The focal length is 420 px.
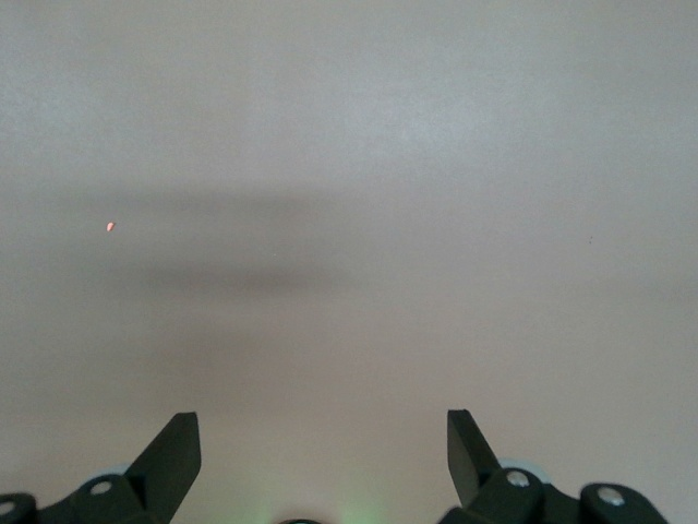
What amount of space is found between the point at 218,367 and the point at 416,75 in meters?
0.480

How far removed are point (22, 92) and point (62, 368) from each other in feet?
1.234

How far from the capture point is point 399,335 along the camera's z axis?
0.608 meters

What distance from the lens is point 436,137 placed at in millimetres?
537

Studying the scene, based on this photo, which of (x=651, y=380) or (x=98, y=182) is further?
(x=651, y=380)

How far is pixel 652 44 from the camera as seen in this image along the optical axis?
0.512 meters

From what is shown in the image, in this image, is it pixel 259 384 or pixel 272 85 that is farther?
pixel 259 384

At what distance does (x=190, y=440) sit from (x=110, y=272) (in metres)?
0.516

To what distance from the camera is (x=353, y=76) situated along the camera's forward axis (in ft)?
1.695

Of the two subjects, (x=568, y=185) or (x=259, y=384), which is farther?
(x=259, y=384)

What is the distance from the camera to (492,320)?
604 millimetres

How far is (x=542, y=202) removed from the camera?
561 mm

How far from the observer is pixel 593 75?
521 millimetres

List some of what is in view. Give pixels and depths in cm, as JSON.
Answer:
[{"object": "tiny orange crumb", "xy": [110, 228], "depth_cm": 56.0}]

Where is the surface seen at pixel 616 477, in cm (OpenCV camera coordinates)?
(43.1, 34.7, 67.9)

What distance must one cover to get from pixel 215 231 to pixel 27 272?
267 mm

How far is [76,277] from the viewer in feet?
1.890

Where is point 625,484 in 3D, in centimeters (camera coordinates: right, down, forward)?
(44.7, 36.0, 68.3)
